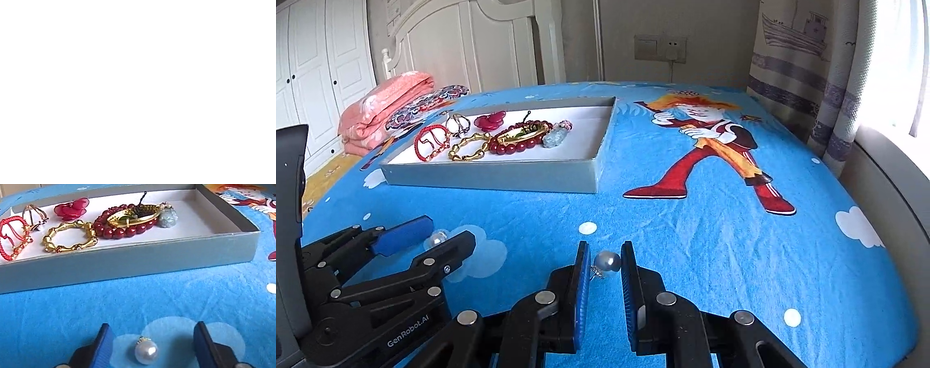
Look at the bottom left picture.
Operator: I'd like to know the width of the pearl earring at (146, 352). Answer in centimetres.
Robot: Around 1.3 centimetres.
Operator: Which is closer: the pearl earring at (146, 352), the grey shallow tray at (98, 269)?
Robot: The pearl earring.
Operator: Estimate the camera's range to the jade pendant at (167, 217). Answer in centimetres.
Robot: Around 23.1 centimetres.
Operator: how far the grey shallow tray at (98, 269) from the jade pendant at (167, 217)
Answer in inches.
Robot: Around 4.2 inches.
